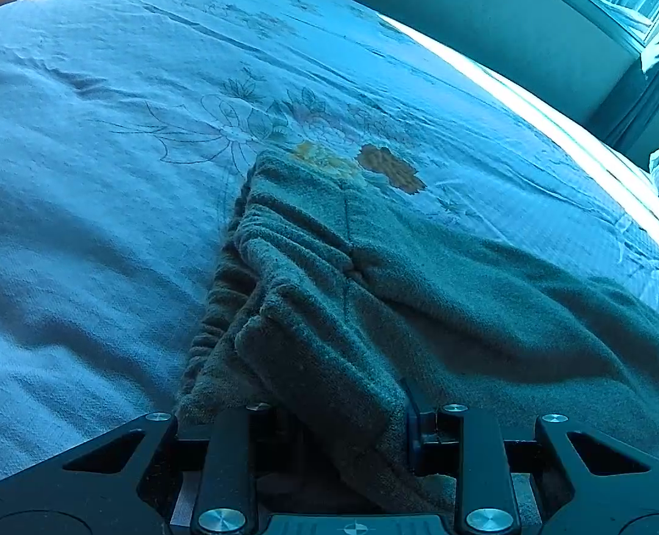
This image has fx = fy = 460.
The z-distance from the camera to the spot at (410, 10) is 140.5 cm.
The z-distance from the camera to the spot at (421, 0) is 138.5 cm.
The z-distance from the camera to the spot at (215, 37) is 38.8 cm.
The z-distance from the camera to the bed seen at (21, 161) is 17.4 cm.
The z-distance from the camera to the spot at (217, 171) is 24.1 cm.
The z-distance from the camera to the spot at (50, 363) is 12.4 cm.
